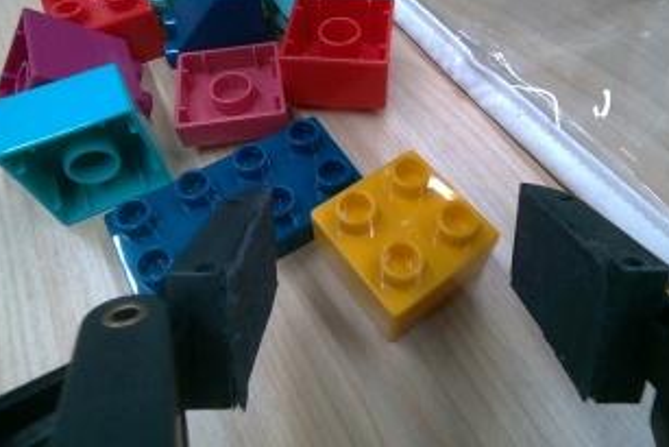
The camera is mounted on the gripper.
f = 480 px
Q1. Compare the blue brick at (214, 20) with the yellow brick at (406, 238): which one is closer to the camera?
A1. Should be the yellow brick.

Q2. Width across the teal block at (73, 147), please.
A2. Close to 3.3cm.

Q3. The teal block at (73, 147) is how far from the yellow brick at (406, 238)?
A3. Around 8.6cm.

